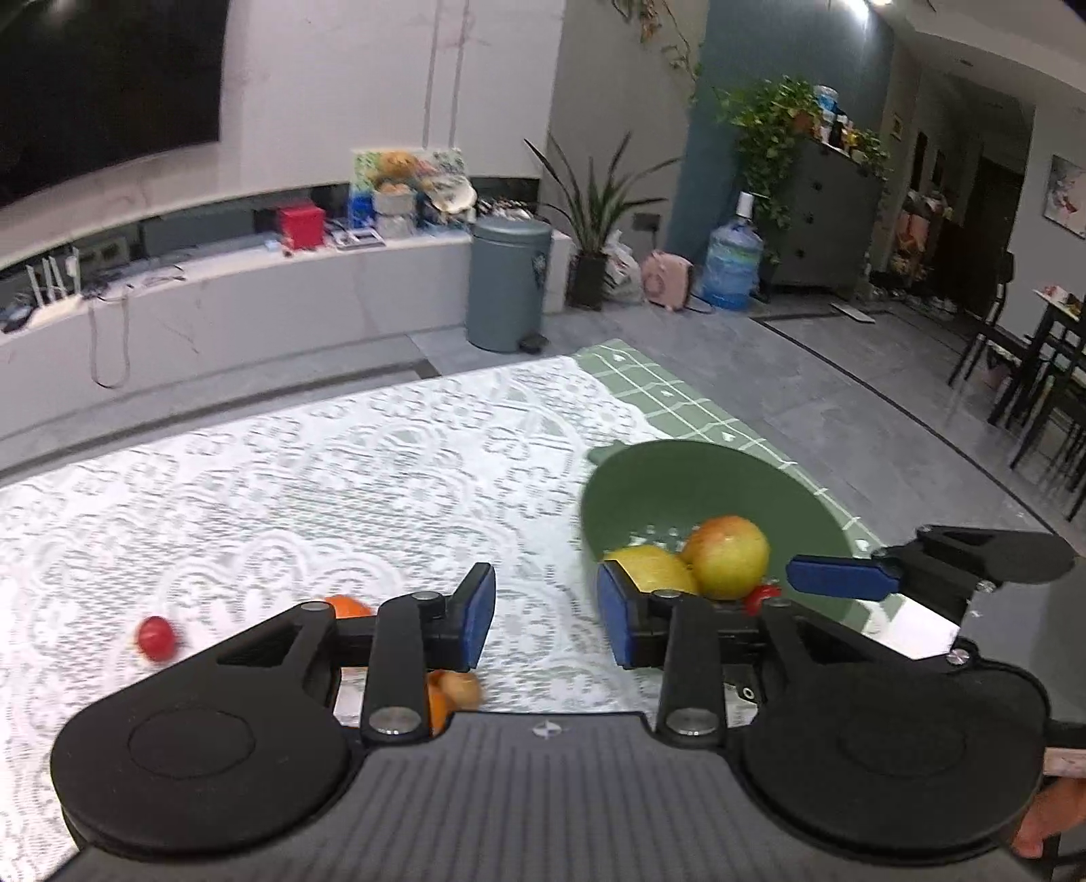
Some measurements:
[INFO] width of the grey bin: 9.2 inches.
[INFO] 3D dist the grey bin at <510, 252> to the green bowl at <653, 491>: 47.0 inches.
